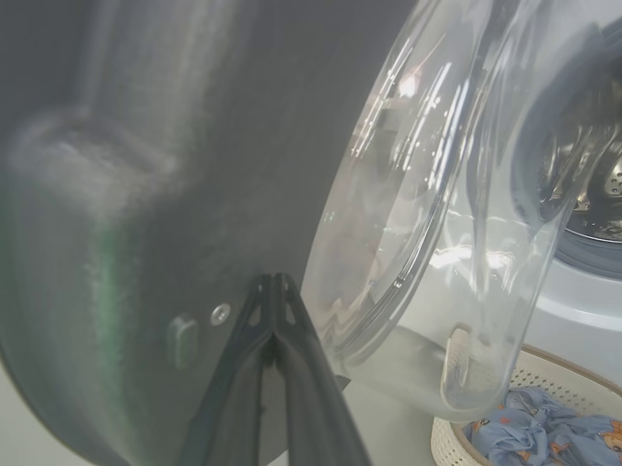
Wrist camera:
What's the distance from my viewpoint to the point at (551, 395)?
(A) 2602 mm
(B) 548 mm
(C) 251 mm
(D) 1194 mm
(B) 548 mm
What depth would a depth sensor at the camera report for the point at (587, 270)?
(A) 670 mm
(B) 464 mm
(B) 464 mm
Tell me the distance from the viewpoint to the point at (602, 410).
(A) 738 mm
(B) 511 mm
(B) 511 mm
